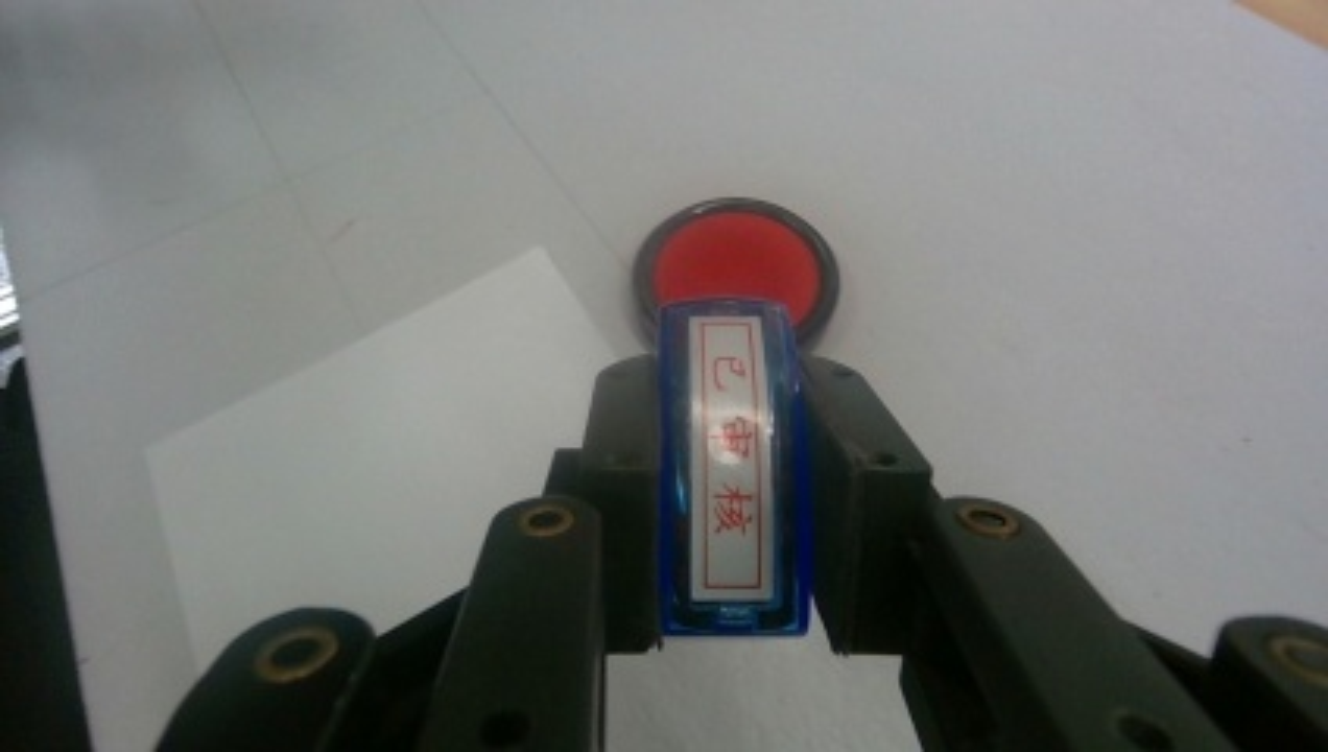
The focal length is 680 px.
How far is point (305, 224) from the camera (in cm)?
26.7
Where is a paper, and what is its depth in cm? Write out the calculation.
Pixel: (333, 490)
Opposite edges: (179, 583), (608, 363)
Size in pixels = √((608 - 179)² + (583 - 363)²) = 482 px
Actual size ≈ 14.5 cm
Depth = focal length × actual size / size in pixels = 680 × 14.5 / 482 = 20.5 cm
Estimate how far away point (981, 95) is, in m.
0.283
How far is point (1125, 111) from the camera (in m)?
0.274
